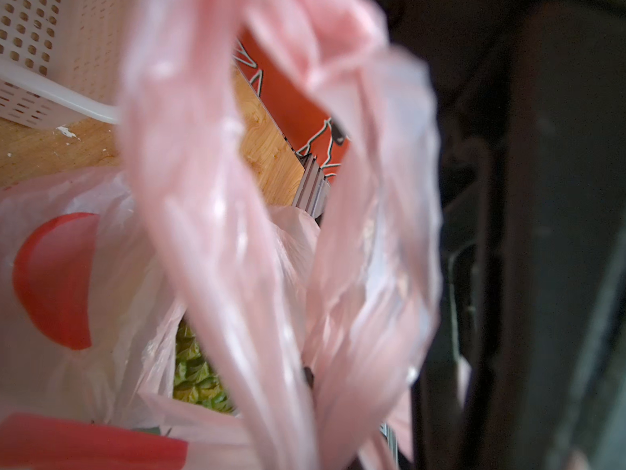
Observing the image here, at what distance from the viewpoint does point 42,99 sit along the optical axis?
0.197m

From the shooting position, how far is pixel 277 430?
66mm

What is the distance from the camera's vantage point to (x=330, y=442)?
0.213 ft

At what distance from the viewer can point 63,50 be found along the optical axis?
28.1 cm

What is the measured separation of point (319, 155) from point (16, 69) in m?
0.608

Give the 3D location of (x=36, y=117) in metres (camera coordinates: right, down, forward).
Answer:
(-0.230, -0.092, 0.224)

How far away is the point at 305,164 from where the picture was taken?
70.9cm

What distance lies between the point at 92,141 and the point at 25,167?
0.064 m

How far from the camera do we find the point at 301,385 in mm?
71

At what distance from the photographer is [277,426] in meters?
0.066

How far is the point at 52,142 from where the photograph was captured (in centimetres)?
25.4

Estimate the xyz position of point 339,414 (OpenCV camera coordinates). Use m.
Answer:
(0.007, 0.044, 0.071)

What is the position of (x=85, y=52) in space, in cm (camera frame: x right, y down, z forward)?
(-25.6, -19.2, 30.0)

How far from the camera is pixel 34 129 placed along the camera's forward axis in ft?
0.805
